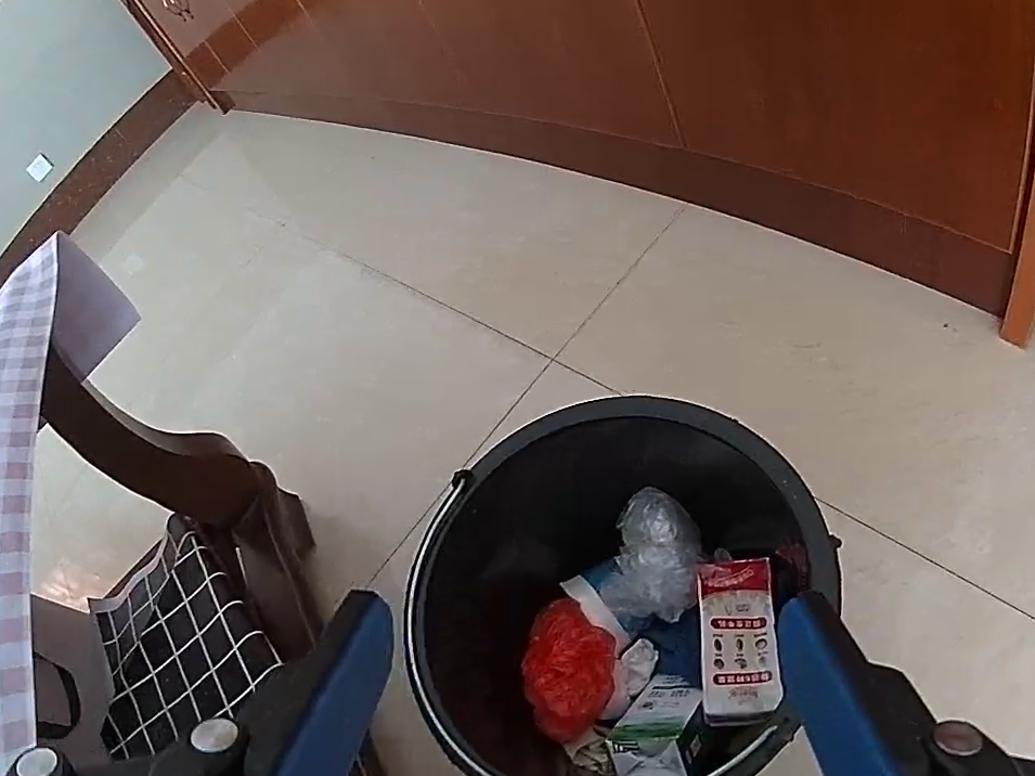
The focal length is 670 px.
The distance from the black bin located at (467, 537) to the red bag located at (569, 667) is 11cm.
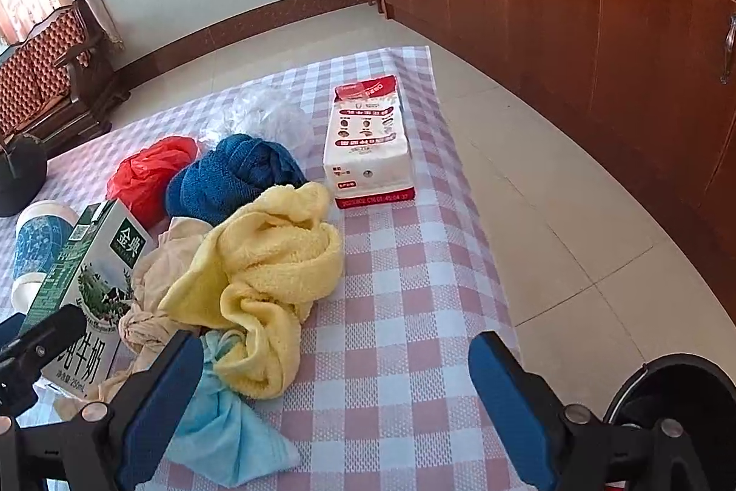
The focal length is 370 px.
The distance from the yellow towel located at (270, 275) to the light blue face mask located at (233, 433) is 7cm.
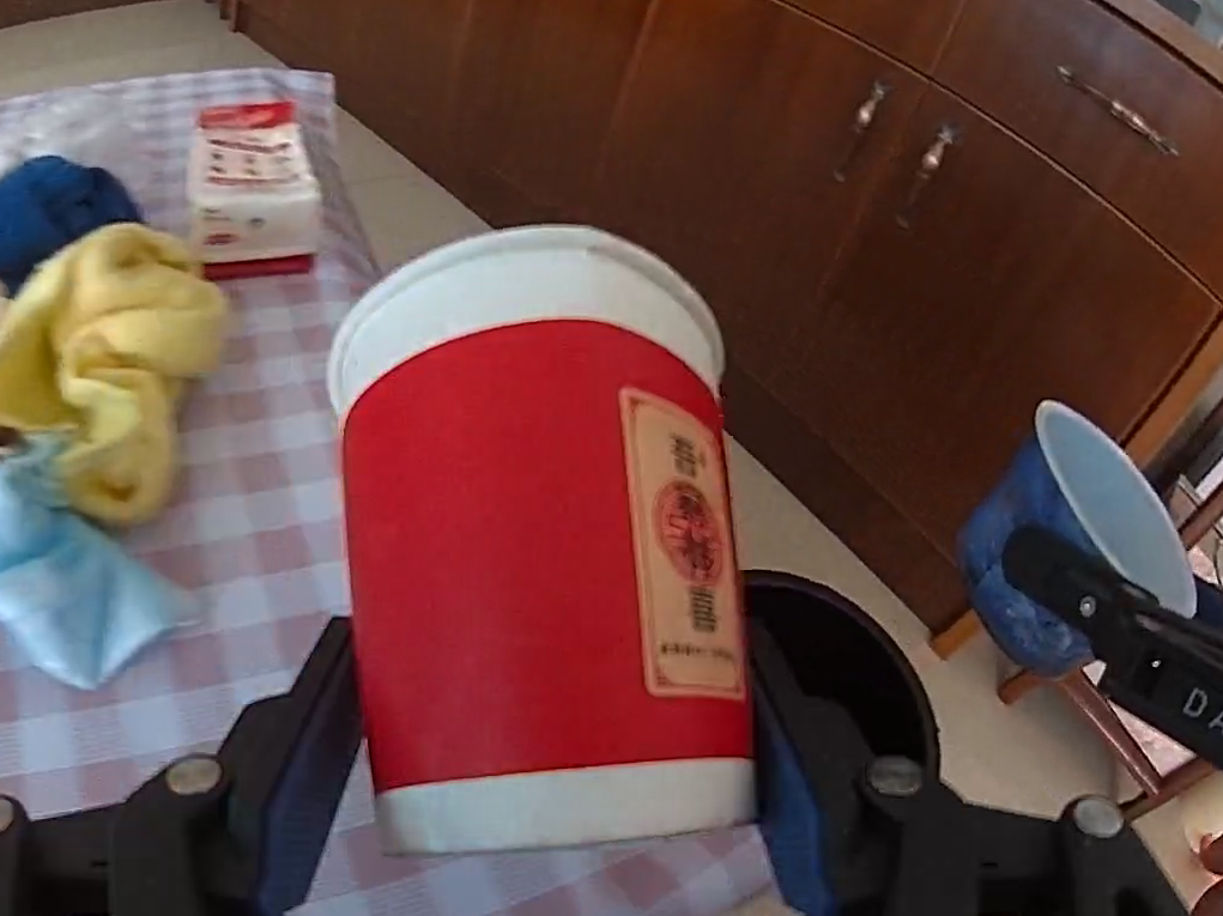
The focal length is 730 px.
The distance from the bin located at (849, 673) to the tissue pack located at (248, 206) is 54cm.
